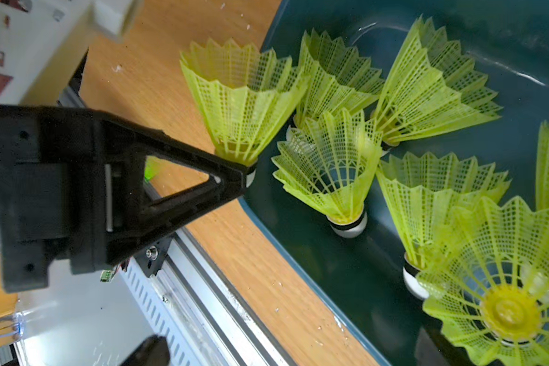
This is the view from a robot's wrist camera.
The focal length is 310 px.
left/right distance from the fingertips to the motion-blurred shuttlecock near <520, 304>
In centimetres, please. 11.5 centimetres right
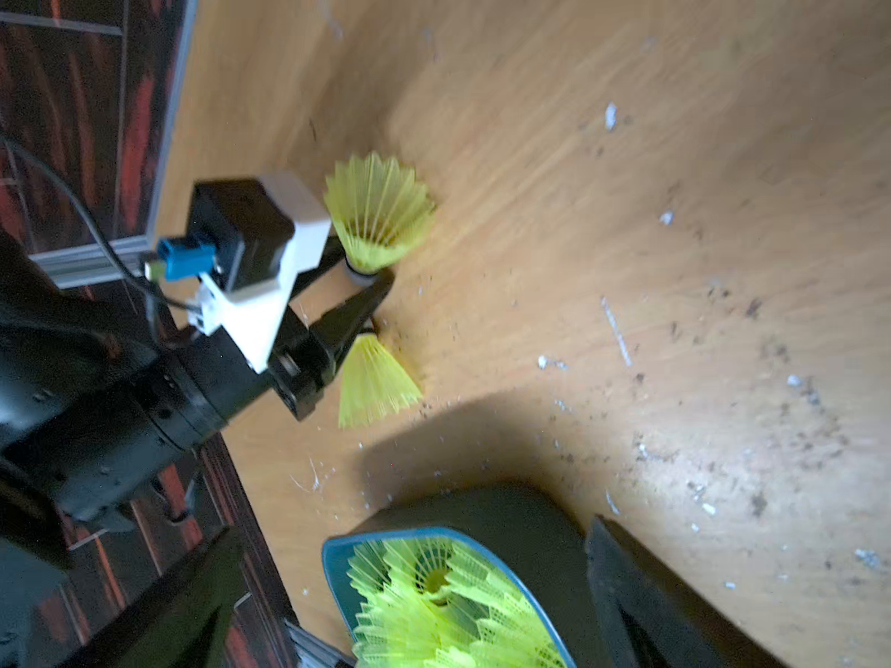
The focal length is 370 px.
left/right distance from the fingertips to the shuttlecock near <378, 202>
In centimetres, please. 1.7 centimetres left
